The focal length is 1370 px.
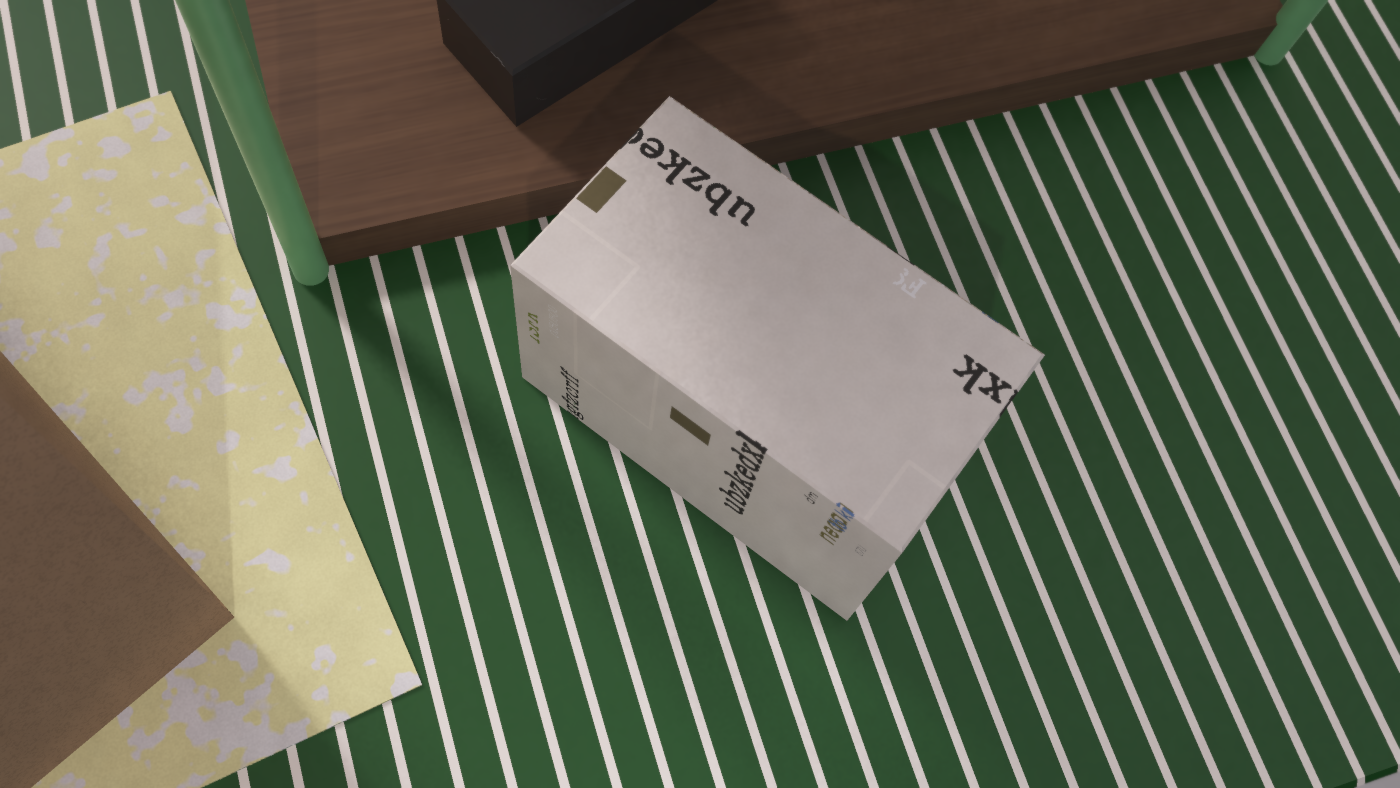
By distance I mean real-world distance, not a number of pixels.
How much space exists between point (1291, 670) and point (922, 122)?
0.666ft

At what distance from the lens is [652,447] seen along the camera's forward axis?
38.2cm

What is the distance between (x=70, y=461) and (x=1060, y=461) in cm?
27.7

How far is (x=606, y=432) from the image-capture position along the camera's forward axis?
0.398 metres

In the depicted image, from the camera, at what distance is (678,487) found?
1.295ft

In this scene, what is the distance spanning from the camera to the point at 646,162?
14.00 inches

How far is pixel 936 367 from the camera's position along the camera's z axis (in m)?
0.340

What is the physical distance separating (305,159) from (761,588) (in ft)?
0.616

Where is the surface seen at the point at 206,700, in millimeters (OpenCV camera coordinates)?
(-133, 82, 367)

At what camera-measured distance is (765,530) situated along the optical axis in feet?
1.227

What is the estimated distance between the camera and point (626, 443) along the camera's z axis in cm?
39.4

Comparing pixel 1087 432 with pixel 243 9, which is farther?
pixel 243 9

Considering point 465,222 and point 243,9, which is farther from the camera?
point 243,9

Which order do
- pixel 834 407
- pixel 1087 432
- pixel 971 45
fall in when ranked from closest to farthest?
pixel 834 407, pixel 1087 432, pixel 971 45

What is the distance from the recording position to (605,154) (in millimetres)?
422

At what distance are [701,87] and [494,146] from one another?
6.9 cm

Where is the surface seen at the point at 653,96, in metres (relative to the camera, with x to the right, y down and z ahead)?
(-0.015, -0.094, 0.431)

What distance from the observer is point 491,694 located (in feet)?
1.230

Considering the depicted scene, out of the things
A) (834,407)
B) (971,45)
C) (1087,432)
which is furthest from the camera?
(971,45)

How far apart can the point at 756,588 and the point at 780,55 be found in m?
0.172

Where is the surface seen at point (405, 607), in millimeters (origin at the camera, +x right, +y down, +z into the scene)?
(-82, 60, 382)

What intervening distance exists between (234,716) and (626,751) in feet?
0.347
